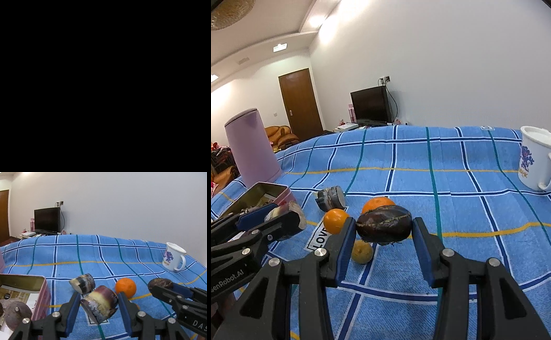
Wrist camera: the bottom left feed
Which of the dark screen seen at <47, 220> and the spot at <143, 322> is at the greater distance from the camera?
the dark screen seen at <47, 220>
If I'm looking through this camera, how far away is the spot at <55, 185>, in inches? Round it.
58 inches
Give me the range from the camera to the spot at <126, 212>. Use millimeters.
1265 millimeters
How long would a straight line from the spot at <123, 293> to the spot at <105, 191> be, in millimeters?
1492 millimeters
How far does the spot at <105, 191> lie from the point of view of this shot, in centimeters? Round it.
126 centimeters
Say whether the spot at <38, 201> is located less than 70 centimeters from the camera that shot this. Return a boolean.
false
